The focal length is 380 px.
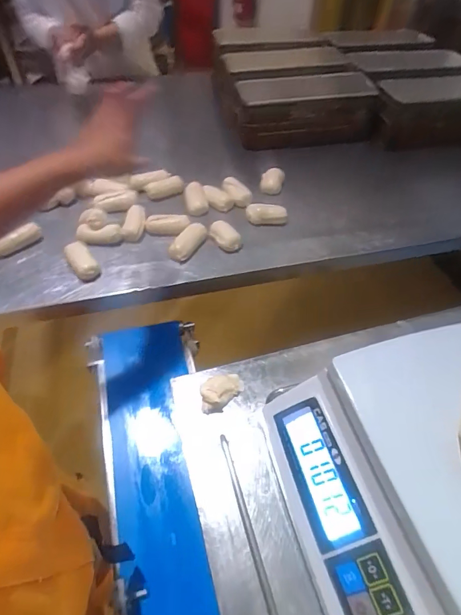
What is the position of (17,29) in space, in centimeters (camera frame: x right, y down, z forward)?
(-94.8, -123.8, 168.8)

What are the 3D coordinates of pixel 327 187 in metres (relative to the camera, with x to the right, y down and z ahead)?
(0.278, -0.344, 1.092)

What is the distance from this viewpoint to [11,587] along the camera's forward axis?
0.658 feet

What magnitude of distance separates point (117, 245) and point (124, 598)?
61.0cm

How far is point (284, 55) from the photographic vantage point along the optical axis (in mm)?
1038

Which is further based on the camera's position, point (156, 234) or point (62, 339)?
point (156, 234)

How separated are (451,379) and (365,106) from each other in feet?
2.70

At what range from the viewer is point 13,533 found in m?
0.21

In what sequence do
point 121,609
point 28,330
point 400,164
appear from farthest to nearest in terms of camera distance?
point 400,164
point 28,330
point 121,609

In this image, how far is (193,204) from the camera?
0.87m

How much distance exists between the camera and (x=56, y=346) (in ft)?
2.48

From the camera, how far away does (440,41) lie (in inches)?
41.11

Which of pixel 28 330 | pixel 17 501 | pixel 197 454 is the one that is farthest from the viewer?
pixel 28 330

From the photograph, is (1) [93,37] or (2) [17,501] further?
(1) [93,37]

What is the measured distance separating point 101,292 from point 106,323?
0.07m

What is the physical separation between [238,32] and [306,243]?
4.723 ft

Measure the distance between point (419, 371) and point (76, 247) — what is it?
646 millimetres

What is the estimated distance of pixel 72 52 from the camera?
1080 millimetres

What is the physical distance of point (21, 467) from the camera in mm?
231

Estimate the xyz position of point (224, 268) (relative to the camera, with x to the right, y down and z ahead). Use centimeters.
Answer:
(-1.2, -7.6, 73.9)

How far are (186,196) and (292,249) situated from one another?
291 millimetres

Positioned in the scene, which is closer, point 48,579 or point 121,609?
point 48,579

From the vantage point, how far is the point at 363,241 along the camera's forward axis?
78.9 cm
